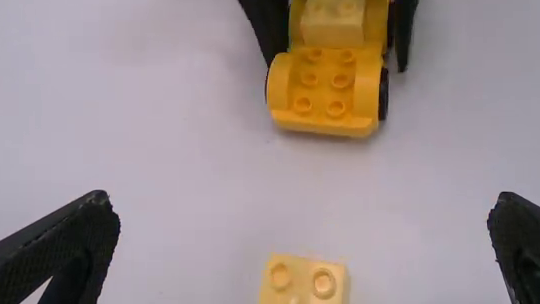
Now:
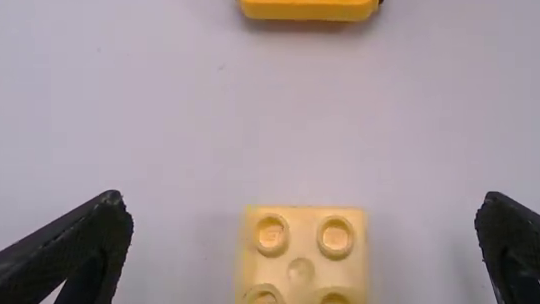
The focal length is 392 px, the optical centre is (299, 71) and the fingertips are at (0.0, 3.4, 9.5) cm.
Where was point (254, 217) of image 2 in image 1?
[270, 263]
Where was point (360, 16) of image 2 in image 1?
[363, 134]
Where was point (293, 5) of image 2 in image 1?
[310, 124]
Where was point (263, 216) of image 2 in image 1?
[275, 263]
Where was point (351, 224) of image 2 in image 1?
[332, 274]
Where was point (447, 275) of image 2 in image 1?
out of view
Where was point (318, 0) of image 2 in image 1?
[329, 122]
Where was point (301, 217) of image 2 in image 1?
[300, 266]
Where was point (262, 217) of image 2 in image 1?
[275, 263]
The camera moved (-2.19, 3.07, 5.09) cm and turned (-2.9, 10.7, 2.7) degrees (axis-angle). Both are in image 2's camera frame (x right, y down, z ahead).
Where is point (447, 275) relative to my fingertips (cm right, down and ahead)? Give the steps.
In image 1: out of view, so can't triangulate
Depth by eye ≈ 11.0 cm
Right of the camera = (x - centre x) × depth / focal length = (447 - 299) × 11.0 / 392 = 4.2 cm
Down from the camera = (y - centre y) × depth / focal length = (275 - 71) × 11.0 / 392 = 5.7 cm
From the fingertips = (right, down, depth) - fingertips = (4.2, 5.7, 11.0) - (0.0, 3.4, 9.5) = (4.2, 2.3, 1.5) cm
Would the fingertips close on that exact spot? no
